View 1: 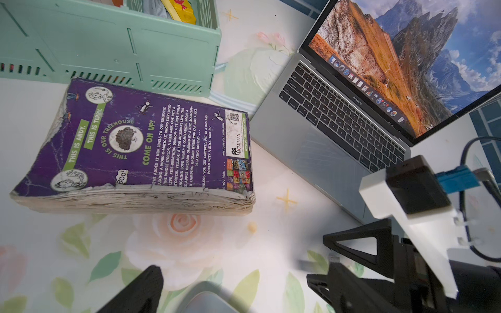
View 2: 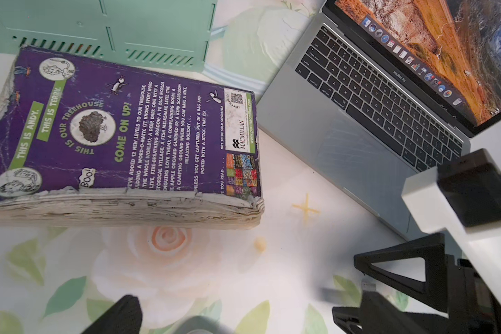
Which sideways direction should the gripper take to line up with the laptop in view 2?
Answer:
Right.
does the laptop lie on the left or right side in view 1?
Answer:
Right.
